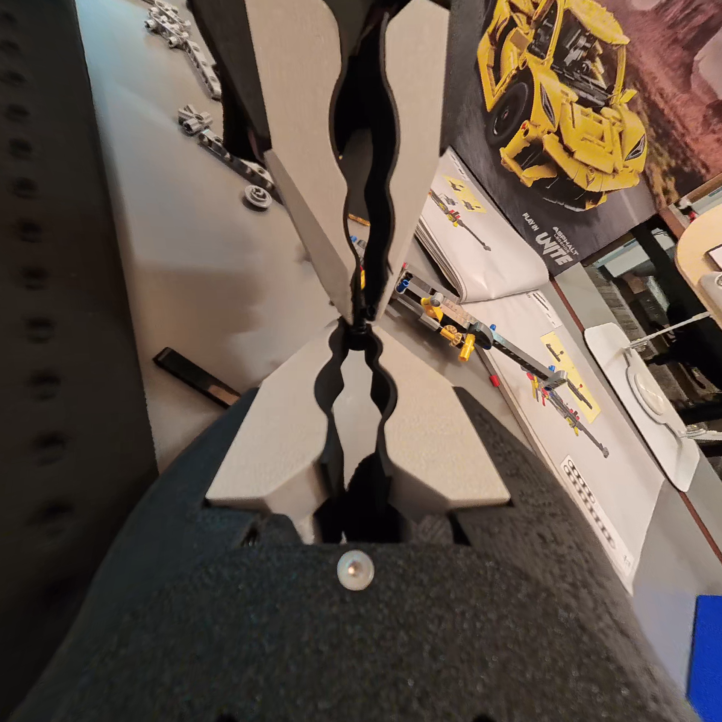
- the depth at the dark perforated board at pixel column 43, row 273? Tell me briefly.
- 11.6 cm, roughly.
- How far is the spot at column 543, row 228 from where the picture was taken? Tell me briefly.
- Roughly 43.1 cm from the viewpoint.
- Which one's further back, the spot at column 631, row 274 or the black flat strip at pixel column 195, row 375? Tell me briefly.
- Farther: the spot at column 631, row 274
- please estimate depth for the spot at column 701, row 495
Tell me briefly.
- Estimated at 39.4 cm.
